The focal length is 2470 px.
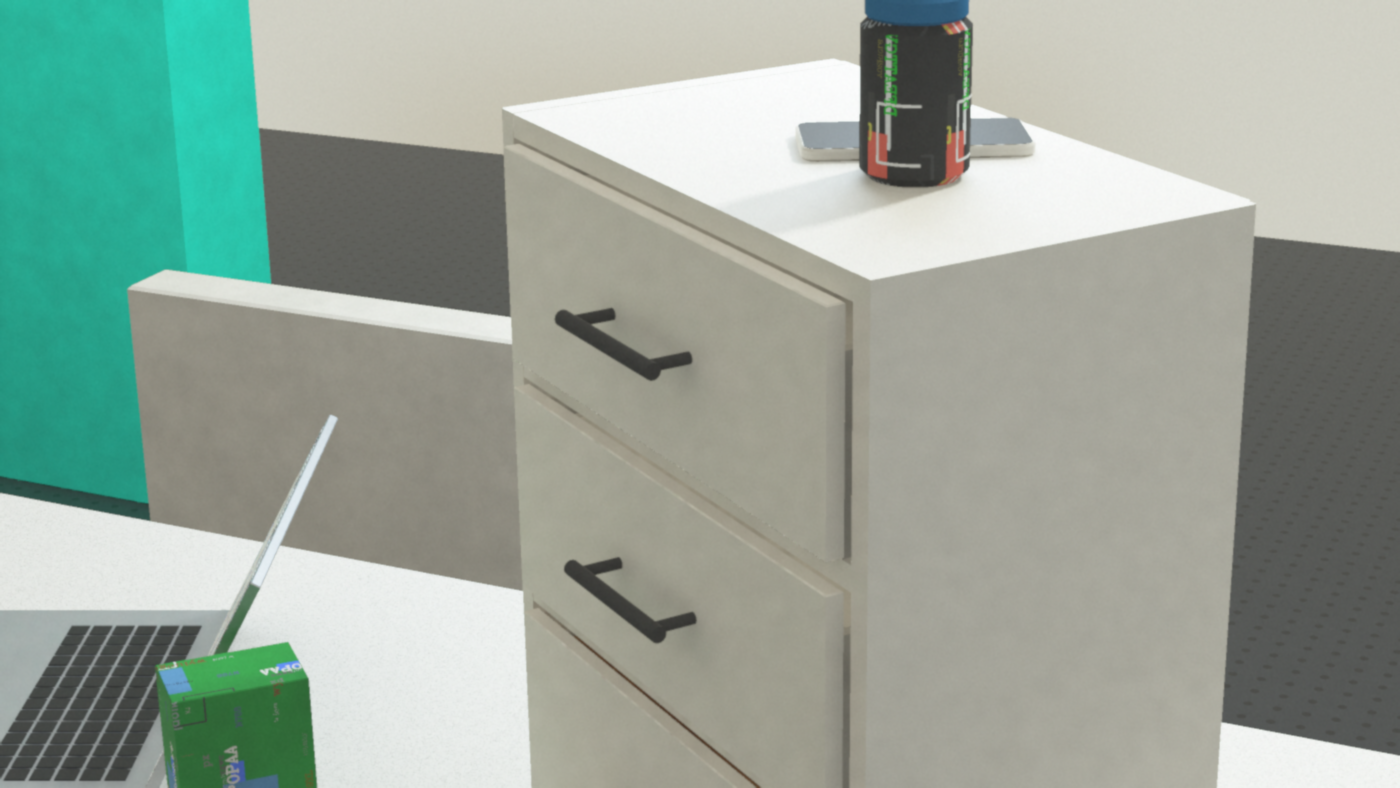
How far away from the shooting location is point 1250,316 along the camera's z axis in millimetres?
5431

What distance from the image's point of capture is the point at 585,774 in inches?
67.24

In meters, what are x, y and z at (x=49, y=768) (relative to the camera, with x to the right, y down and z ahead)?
(-0.491, 0.283, 1.864)

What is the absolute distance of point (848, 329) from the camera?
1727 millimetres

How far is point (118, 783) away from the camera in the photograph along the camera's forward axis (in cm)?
184.1

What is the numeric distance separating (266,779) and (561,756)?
0.205 m

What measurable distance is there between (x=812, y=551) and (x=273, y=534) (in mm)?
591

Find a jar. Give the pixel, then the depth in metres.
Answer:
(915, 92), 1.428 metres

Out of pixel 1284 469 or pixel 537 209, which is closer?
pixel 537 209

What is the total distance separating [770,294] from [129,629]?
92.9cm

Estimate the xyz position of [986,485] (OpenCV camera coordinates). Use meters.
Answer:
(0.159, 0.051, 1.371)

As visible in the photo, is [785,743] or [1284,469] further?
[1284,469]

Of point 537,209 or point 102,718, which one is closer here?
point 537,209

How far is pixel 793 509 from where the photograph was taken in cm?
138.2

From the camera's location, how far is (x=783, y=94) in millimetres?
1676

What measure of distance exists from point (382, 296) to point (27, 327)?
4.123ft

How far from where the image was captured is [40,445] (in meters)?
4.585

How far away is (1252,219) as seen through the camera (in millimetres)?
1412
